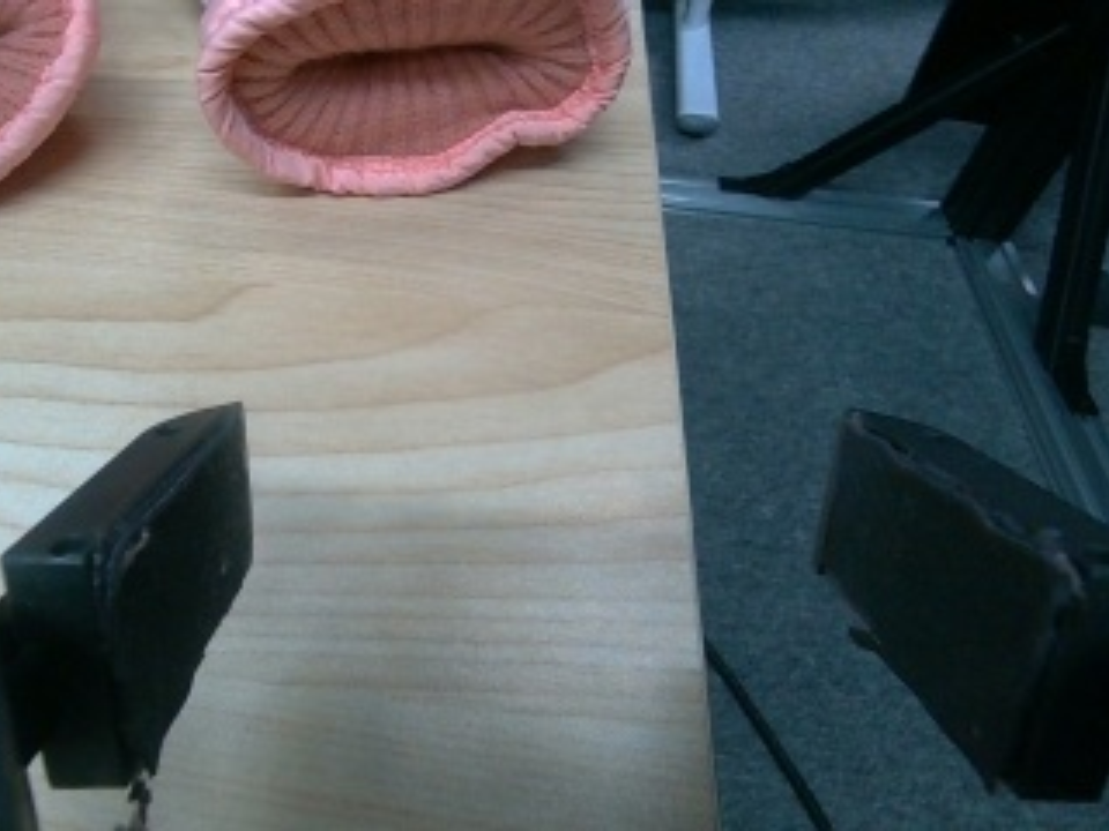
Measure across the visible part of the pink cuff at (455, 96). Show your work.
Physical span: about 9.4 cm
Opposite edges: (202, 96), (611, 96)
Span in pixels = 611 - 202 = 409 px
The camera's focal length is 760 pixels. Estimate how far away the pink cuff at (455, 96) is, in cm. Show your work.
Distance = focal length * physical span / span in pixels = 760 * 9.4 / 409 = 17.5 cm
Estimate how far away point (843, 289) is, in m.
1.051
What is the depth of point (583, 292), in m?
0.168
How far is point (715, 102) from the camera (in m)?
1.279
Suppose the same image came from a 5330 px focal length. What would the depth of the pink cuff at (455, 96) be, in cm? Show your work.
Distance = focal length * physical span / span in pixels = 5330 * 9.4 / 409 = 122.5 cm
